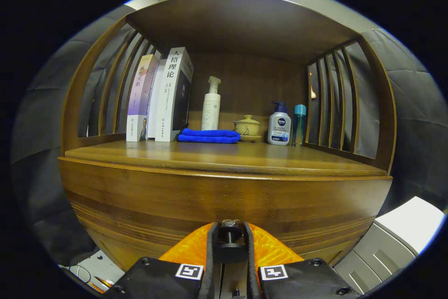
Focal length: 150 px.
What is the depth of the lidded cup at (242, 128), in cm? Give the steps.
True span: about 6.6 cm
Edges: (234, 129), (259, 128)
Apparent span = sqrt((259 - 234)^2 + (129 - 128)^2) = 25 px
Distance from the camera = focal length * true span / apparent span = 150 * 6.6 / 25 = 39.6 cm
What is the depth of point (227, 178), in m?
0.143
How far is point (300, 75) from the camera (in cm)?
43.2
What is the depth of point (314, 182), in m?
0.152
